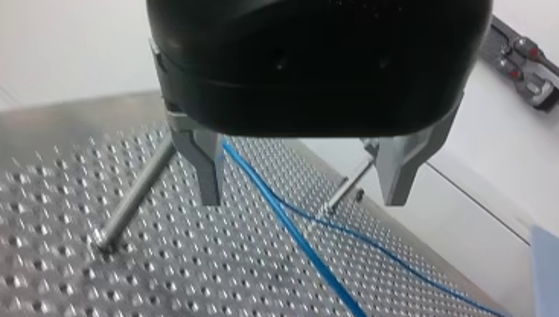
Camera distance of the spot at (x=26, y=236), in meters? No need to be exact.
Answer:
Maybe 0.27 m.
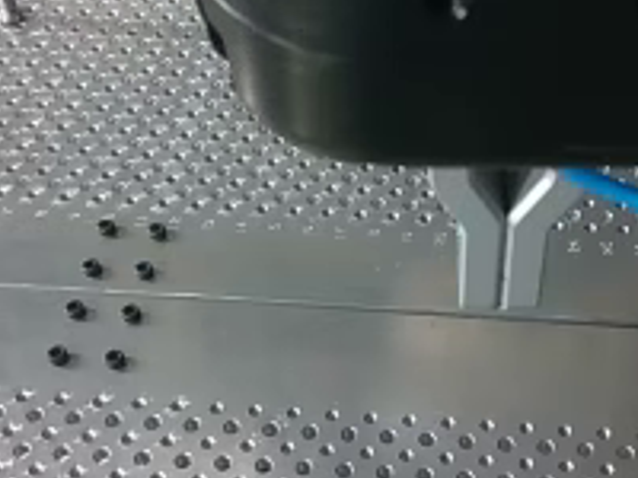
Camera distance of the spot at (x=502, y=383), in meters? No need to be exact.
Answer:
Maybe 0.51 m.
